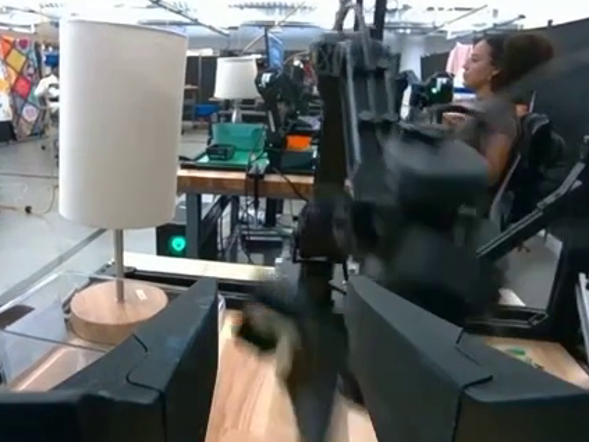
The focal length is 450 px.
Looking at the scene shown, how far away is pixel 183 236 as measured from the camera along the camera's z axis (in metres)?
2.166

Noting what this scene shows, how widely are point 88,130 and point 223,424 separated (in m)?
0.374

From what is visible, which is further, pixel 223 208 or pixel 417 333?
pixel 223 208

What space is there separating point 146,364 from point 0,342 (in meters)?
0.506

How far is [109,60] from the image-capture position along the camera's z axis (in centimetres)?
49.4

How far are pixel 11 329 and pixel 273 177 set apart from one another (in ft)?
4.475

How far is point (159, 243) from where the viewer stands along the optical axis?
227.7cm

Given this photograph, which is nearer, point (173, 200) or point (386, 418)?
point (386, 418)

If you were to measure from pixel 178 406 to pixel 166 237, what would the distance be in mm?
2269

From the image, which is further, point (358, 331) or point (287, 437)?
point (287, 437)

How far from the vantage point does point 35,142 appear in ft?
19.434

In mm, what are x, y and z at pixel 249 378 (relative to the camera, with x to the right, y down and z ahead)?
(-57, 197, 561)

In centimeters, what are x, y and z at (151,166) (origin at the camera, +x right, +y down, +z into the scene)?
(-18.4, -6.9, 56.1)

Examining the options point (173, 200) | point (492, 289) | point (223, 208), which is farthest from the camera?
point (223, 208)

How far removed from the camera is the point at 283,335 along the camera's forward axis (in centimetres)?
27.9

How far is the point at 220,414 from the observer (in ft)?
1.625

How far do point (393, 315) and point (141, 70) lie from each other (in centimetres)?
51.2

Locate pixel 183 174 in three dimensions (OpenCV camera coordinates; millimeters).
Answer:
(-442, -181, 1748)

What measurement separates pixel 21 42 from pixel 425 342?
6.544 m

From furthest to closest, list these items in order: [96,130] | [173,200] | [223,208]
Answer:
[223,208] → [173,200] → [96,130]

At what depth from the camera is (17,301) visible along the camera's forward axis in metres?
0.516

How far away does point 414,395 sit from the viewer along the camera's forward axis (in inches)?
2.99

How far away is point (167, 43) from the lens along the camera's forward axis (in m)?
0.527
